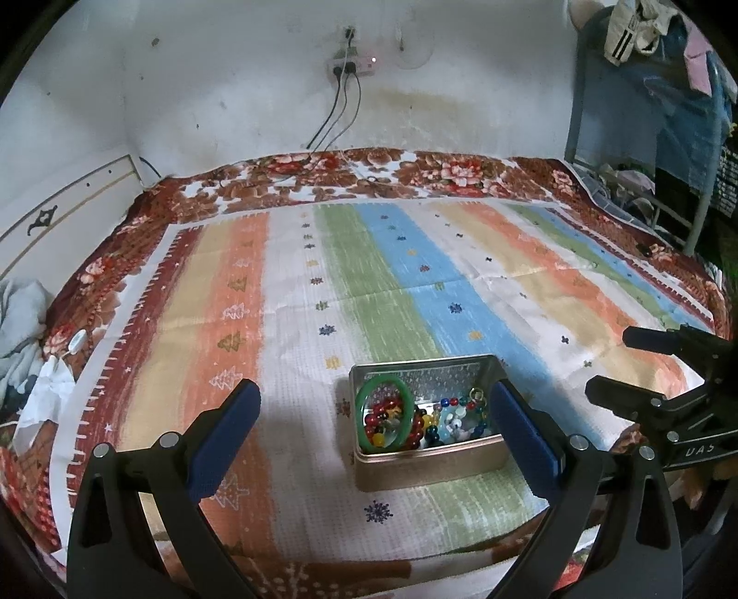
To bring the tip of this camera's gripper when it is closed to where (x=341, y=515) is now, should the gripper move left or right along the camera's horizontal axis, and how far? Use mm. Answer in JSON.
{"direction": "left", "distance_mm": 27}

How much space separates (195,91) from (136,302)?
0.954 metres

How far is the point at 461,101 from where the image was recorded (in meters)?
0.969

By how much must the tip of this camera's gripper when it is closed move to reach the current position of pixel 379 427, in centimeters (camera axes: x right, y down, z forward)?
(0.6, 8.6, 12.9)

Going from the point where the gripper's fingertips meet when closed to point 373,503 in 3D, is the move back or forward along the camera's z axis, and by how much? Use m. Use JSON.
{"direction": "forward", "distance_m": 0.067}

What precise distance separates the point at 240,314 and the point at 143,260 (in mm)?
396

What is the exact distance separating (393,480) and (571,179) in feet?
4.794

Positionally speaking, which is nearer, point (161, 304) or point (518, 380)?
point (518, 380)

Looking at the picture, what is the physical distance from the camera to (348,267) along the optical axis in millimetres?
498

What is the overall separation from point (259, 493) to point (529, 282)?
1.746 feet

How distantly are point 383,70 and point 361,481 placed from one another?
1257mm

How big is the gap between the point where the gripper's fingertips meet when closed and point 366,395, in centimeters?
10.4

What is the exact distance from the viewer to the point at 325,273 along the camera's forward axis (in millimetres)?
480

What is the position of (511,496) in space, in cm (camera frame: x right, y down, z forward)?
(12.6, 17.6, 19.4)

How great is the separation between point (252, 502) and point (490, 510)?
208 mm

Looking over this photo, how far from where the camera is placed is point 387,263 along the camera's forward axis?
51.6cm

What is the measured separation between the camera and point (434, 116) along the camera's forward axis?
1004 millimetres

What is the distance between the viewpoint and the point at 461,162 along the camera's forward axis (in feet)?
3.256

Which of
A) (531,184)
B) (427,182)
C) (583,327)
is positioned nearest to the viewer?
(583,327)

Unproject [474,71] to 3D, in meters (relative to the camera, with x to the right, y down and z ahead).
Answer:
(0.444, -1.028, 0.874)

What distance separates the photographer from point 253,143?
944mm

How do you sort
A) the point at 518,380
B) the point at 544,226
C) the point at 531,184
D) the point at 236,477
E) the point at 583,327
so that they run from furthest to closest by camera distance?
1. the point at 531,184
2. the point at 544,226
3. the point at 583,327
4. the point at 518,380
5. the point at 236,477

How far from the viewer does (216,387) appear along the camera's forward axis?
27.9 cm

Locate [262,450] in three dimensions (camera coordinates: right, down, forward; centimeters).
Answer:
(-10.6, 13.9, 22.8)

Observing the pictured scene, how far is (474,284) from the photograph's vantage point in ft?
1.543

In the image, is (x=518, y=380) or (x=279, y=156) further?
(x=279, y=156)

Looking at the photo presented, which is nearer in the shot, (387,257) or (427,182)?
(387,257)
